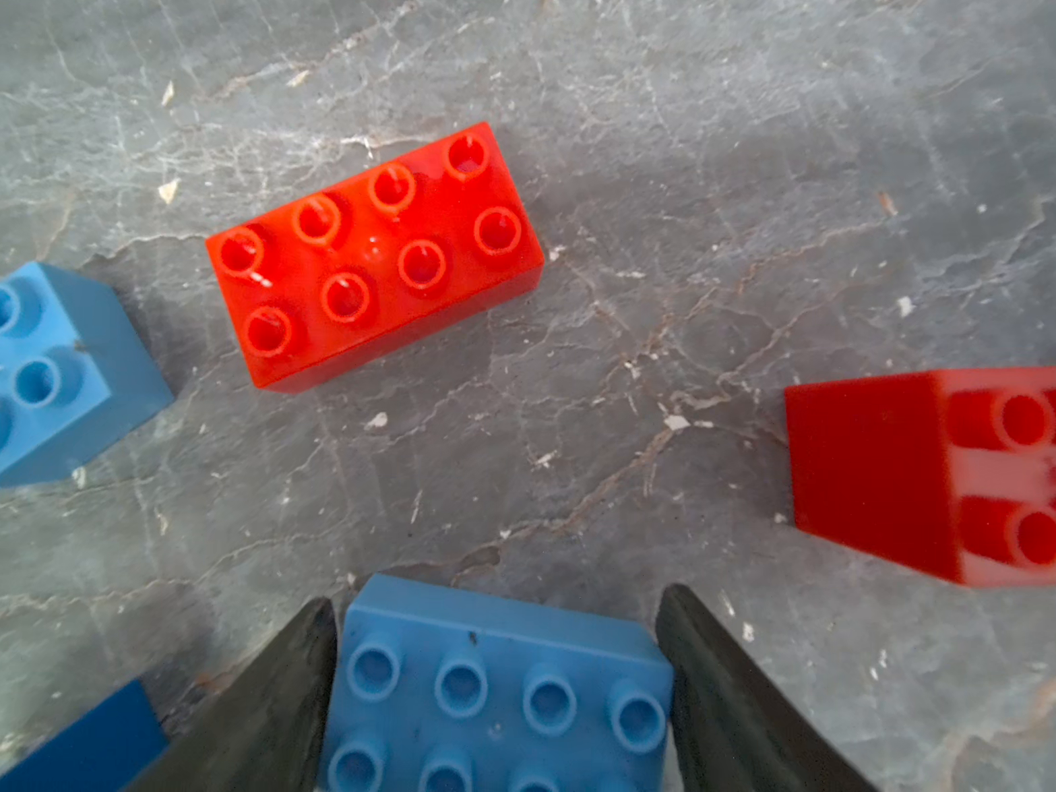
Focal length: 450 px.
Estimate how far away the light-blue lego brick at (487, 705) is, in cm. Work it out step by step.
Actual size ≈ 5.9 cm
Opposite edges: (335, 680), (665, 736)
Size in pixels = √((665 − 335)² + (736 − 680)²) = 335 px
Distance from the camera = focal length × actual size ÷ size in pixels = 450 × 5.9 ÷ 335 = 7.9 cm
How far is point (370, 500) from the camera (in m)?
0.11
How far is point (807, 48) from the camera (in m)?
0.12
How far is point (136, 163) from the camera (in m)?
0.11
